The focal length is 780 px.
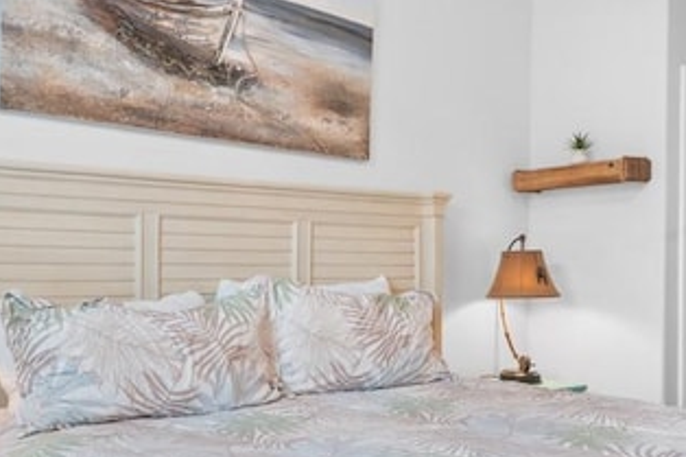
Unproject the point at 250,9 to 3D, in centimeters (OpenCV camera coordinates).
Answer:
(-36, -83, 303)

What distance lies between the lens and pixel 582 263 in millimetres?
3797

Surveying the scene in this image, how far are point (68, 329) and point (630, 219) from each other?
8.50ft

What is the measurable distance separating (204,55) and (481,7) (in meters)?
1.60

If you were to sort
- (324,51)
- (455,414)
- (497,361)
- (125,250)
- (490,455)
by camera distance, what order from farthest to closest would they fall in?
(497,361), (324,51), (125,250), (455,414), (490,455)

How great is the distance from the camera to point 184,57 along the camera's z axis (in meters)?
2.84

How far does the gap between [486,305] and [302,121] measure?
1.35 m

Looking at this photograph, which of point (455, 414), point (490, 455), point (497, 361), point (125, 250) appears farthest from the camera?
point (497, 361)

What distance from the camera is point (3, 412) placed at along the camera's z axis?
7.02ft

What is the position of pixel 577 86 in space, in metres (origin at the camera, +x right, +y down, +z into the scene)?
(1.13, -0.67, 3.86)

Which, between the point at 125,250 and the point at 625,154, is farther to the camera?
the point at 625,154

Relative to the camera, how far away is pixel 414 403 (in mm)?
2334

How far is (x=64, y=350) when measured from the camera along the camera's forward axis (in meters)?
1.96

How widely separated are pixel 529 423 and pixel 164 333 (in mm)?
1013

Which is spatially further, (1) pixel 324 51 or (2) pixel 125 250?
(1) pixel 324 51

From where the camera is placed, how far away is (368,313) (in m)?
2.66

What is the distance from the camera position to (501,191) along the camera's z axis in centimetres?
393

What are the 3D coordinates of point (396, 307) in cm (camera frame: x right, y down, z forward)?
(19, 28, 277)

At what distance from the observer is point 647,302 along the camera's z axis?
3481 millimetres

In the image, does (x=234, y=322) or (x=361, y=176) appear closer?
(x=234, y=322)

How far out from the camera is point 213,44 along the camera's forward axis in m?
2.92

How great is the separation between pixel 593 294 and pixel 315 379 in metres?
1.81

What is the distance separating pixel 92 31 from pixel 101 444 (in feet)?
4.95
